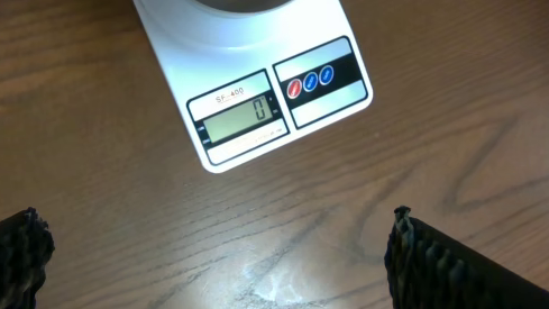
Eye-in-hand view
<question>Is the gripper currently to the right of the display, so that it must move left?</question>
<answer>no</answer>
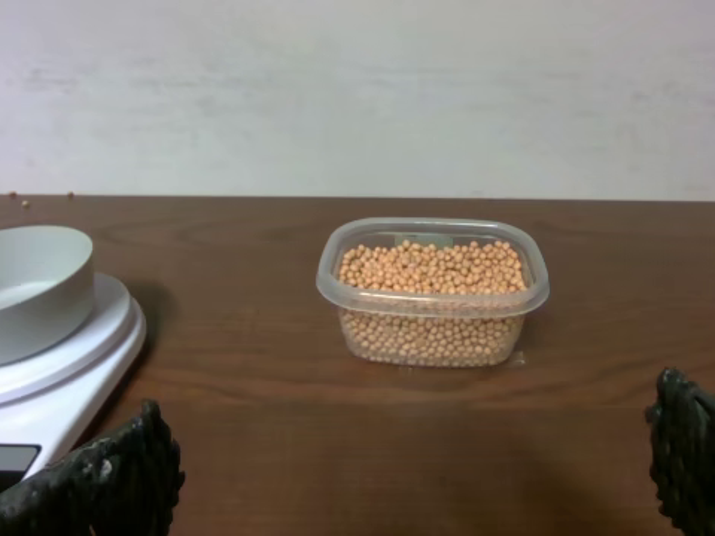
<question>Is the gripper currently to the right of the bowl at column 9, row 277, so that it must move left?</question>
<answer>yes</answer>
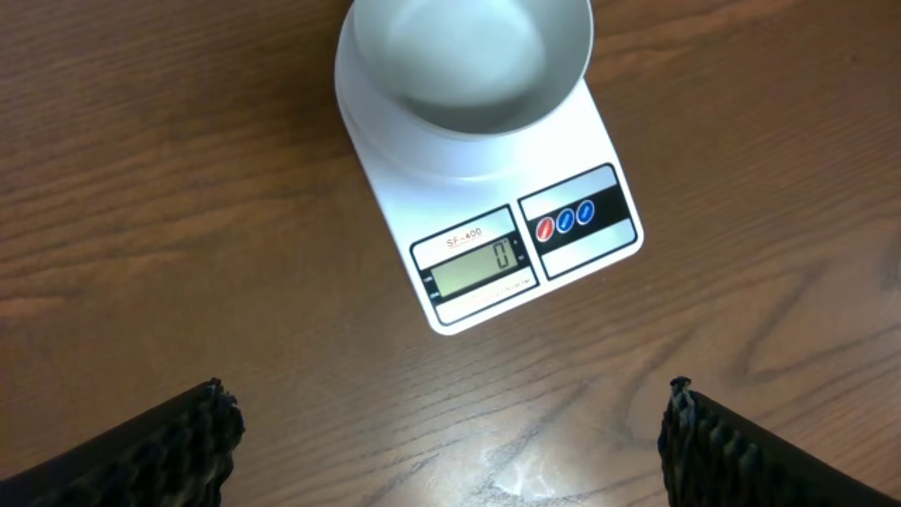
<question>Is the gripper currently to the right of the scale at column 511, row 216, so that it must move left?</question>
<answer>no</answer>
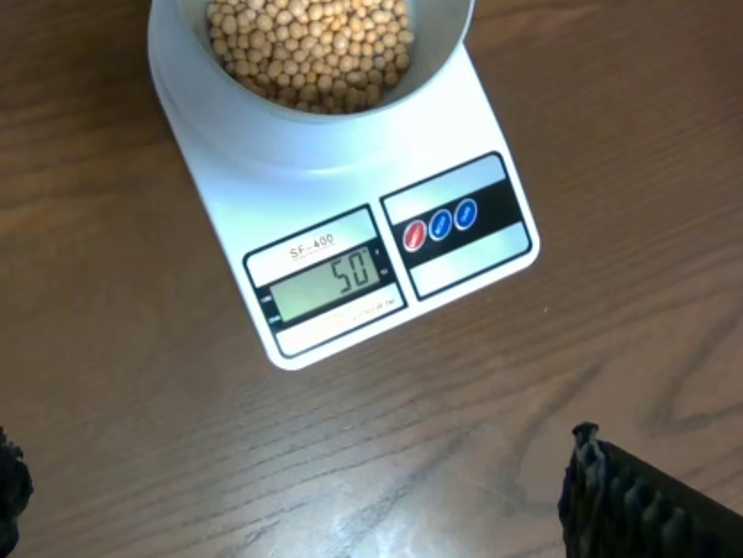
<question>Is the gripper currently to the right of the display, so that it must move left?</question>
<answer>no</answer>
